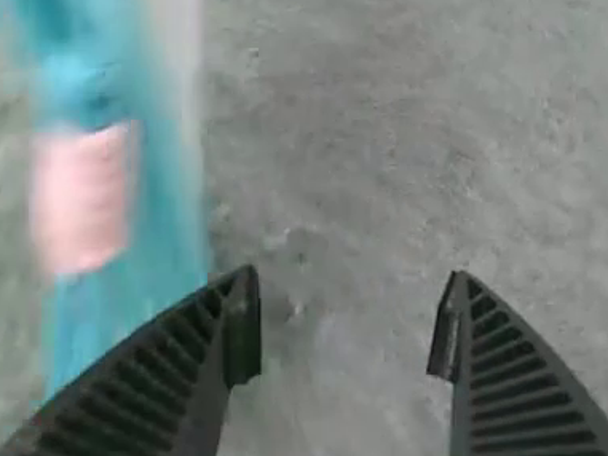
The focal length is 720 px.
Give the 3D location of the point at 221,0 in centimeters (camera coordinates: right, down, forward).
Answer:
(-4.5, -12.3, 38.2)

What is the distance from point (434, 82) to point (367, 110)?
0.155 ft

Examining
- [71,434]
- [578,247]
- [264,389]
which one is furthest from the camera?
[578,247]

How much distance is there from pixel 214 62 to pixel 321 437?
0.188m

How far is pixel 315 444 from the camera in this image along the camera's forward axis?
0.292 metres

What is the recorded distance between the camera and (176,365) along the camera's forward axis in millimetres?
108

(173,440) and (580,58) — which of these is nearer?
(173,440)

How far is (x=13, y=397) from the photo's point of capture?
0.907 ft

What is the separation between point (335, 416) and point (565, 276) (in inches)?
5.40

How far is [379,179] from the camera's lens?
353 mm

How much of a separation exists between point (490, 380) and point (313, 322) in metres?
0.207

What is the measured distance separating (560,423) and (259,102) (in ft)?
0.920

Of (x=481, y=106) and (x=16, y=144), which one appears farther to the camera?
(x=481, y=106)

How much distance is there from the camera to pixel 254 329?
0.128 m

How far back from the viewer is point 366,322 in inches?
12.51

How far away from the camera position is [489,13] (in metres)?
0.424

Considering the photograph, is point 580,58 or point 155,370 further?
point 580,58

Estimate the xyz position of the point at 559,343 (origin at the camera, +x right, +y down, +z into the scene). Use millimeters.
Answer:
(118, 53, 334)

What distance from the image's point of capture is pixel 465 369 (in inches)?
4.31

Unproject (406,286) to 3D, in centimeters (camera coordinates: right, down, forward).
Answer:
(4.7, 2.6, 32.9)

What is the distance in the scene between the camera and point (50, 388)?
11.01 inches

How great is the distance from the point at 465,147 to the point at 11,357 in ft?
0.768

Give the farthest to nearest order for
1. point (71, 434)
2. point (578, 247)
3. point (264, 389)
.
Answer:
point (578, 247) → point (264, 389) → point (71, 434)
